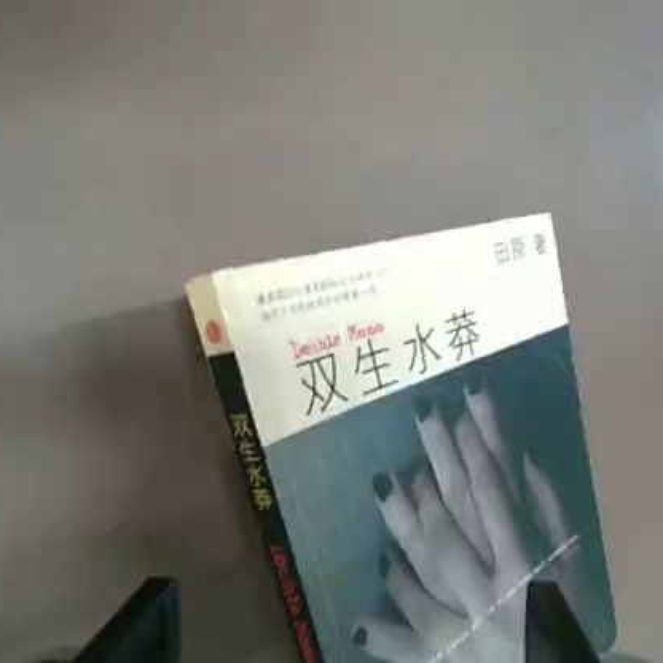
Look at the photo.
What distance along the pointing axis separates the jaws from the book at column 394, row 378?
Roughly 61mm.
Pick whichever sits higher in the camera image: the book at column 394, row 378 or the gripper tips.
The book at column 394, row 378.
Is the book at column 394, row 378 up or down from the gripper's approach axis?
Up.
